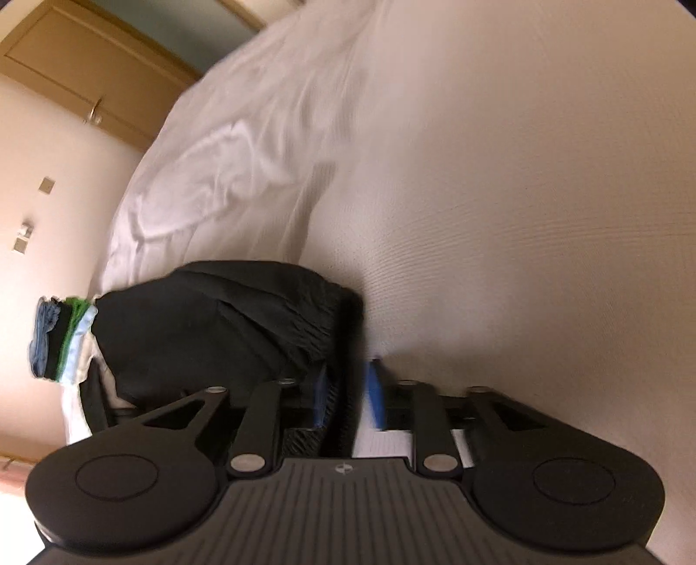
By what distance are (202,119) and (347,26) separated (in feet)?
1.195

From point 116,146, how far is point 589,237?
222.3 cm

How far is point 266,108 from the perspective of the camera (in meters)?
0.377

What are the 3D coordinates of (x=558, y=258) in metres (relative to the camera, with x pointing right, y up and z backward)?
(0.077, 0.014, -0.103)

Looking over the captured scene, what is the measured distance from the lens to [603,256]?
88mm

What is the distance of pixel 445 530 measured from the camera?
40mm

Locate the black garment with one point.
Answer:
(209, 330)

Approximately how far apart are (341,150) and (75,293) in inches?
76.72

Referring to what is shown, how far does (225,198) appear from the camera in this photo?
35.8 cm

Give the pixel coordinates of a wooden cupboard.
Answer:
(87, 57)

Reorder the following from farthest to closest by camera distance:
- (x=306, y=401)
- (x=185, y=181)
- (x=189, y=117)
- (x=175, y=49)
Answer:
1. (x=175, y=49)
2. (x=189, y=117)
3. (x=185, y=181)
4. (x=306, y=401)

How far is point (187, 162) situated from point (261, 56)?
0.267m

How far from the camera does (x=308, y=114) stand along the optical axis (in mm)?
302

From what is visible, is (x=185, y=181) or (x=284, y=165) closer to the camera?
(x=284, y=165)

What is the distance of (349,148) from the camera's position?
0.239 m

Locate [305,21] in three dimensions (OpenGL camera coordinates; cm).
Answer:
(-8.7, 53.2, -45.6)

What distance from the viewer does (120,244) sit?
1.830 ft

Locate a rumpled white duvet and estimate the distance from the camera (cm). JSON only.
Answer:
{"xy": [244, 152], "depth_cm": 36.7}

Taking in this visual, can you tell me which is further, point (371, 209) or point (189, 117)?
point (189, 117)

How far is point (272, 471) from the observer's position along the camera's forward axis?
5.6 cm
